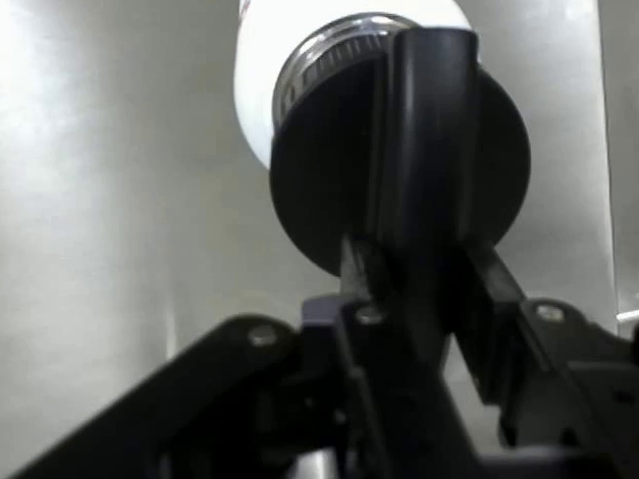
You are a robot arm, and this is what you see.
how far away is the spot at pixel [455, 178] from the spot at pixel [71, 328]
(in metres) Leave out the unit.
0.447
nearer the camera? the spot at pixel [588, 328] or the spot at pixel [407, 136]
spot at pixel [588, 328]
Measure how much further back the spot at pixel [71, 328] is relative to the spot at pixel [455, 178]. (in metres) Leave out the unit.
0.386
